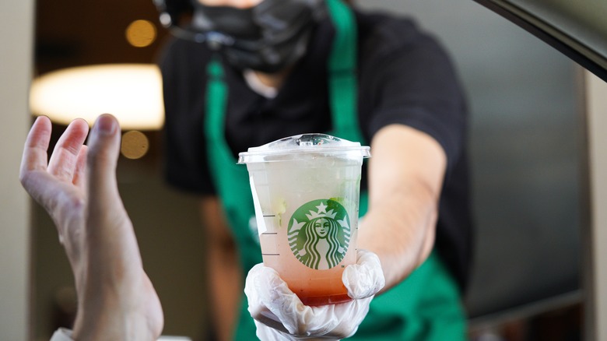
Q1. From end to end, how long is the clear plastic lid at (303, 149)?
a: 4.8 centimeters b: 42.1 centimeters c: 9.9 centimeters d: 20.4 centimeters
A1. c

Q2. I'm trying to tell which is farther from the camera, the black t-shirt at (305, 108) or the plastic cup at (308, 210).
a: the plastic cup b: the black t-shirt
A2. b

Q3. The plastic cup at (308, 210) from the clear plastic lid at (303, 149), distance?
a: 4.9 centimeters b: 3.0 centimeters
A3. a

